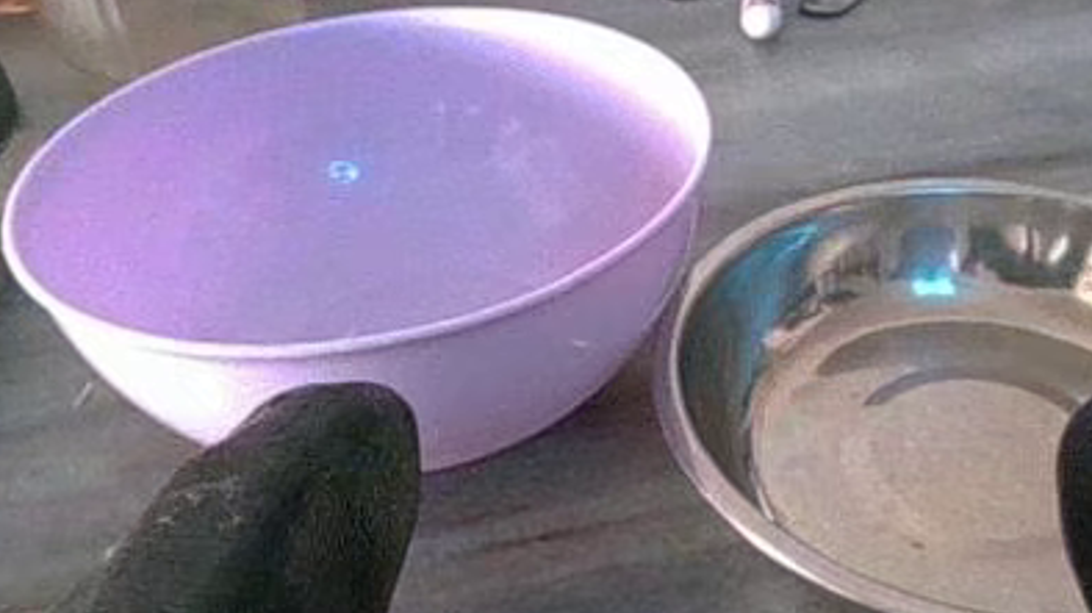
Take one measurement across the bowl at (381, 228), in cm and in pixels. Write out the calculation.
Physical size ≈ 13.4 cm
Endpoints: (15, 187), (682, 262)
Apparent size = √((682 − 15)² + (262 − 187)²) = 671 px
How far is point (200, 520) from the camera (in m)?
0.073
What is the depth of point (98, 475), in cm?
24.3
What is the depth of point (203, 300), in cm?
24.2
